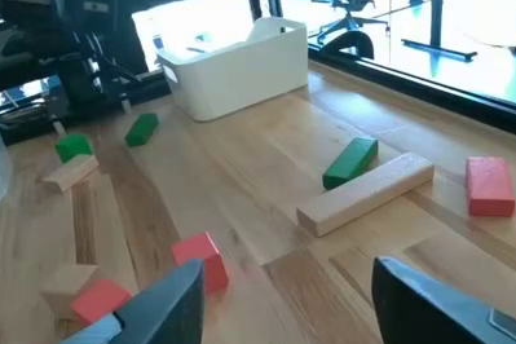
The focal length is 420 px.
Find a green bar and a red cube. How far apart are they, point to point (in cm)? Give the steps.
Green bar: pixel (146, 123), depth ~ 57.6 cm
Red cube: pixel (192, 248), depth ~ 29.4 cm
Gap across the image ~ 17.5 cm
Depth gap = 57.6 - 29.4 = 28.2 cm
Distance = sqrt(gap across the image**2 + depth gap**2) = sqrt(17.5**2 + 28.2**2) = 33.2 cm
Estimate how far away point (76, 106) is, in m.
0.653
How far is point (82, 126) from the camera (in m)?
0.651
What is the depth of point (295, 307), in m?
0.272
